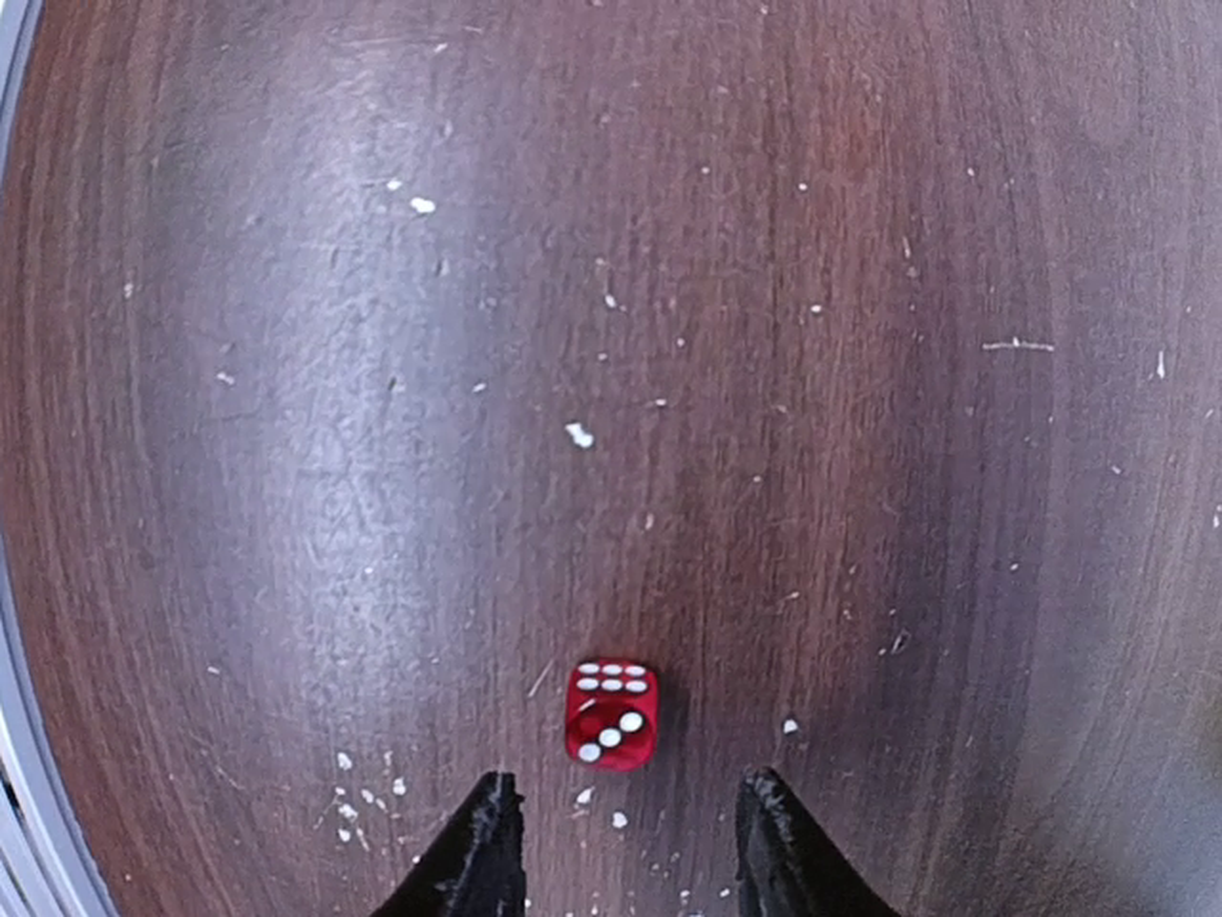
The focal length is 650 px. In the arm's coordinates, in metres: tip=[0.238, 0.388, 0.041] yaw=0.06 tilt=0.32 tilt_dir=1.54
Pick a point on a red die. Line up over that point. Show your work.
Red die: pixel (613, 692)
Going straight down, the gripper lands at: (628, 752)
Gap right in the image ≈ -0.001 m
Gap up in the image ≈ 0.010 m
Image right, in the arm's axes = (cos(yaw), sin(yaw)) = (cos(0.06), sin(0.06)) = (0.998, 0.060)
Image up, in the arm's axes = (-sin(yaw), cos(yaw)) = (-0.060, 0.998)
Move = gap right × image right + gap up × image up = -0.001 × (0.998, 0.060) + 0.010 × (-0.060, 0.998) = (-0.002, 0.010) m
Goal = tip + move = (0.238, 0.388) + (-0.002, 0.010) = (0.236, 0.398) m
Distance to move = √((-0.002)² + 0.010²) = 0.010 m
Lined up to begin with (within 0.02 m)? 0.010 < 0.02, so yes
